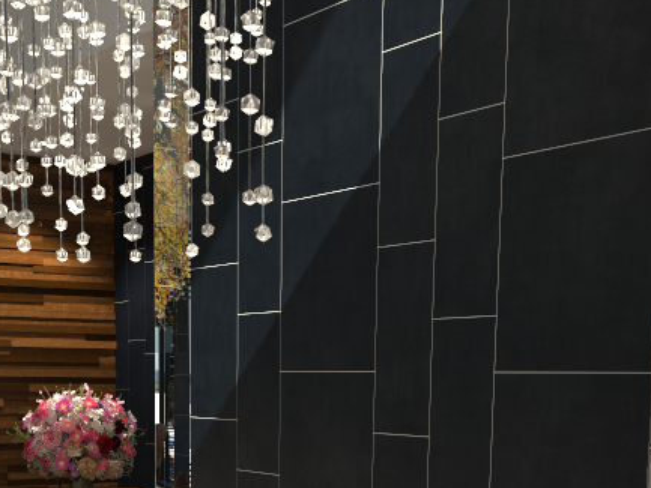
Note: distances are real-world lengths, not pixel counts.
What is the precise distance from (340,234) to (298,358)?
0.45 m

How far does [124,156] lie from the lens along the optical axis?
375 cm

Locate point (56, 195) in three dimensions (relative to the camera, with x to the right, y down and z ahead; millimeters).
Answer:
(-1705, -291, 8554)

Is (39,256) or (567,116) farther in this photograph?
(39,256)

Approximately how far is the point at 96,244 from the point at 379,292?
193 inches

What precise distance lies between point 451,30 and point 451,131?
0.27 meters

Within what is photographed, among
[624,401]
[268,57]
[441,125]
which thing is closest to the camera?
[624,401]

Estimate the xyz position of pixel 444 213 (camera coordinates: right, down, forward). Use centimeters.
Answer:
(33, -7, 384)

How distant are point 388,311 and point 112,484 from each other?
5.01 metres

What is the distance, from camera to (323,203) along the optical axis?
435 cm

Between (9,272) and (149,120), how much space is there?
1.64 meters

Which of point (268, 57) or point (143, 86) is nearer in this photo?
point (268, 57)

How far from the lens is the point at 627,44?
332 cm

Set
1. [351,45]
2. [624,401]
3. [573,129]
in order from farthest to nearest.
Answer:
[351,45], [573,129], [624,401]

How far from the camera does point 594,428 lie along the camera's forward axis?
129 inches

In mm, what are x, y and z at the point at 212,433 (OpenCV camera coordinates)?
(-423, 693, 4886)

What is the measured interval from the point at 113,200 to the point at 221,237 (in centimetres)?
400

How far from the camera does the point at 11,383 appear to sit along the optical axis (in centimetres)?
827

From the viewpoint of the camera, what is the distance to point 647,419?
3.13m

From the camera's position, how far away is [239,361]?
4.75 meters

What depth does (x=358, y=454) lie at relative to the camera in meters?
4.09

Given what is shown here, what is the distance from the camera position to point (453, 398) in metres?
3.73

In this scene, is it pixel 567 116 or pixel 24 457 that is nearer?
pixel 567 116
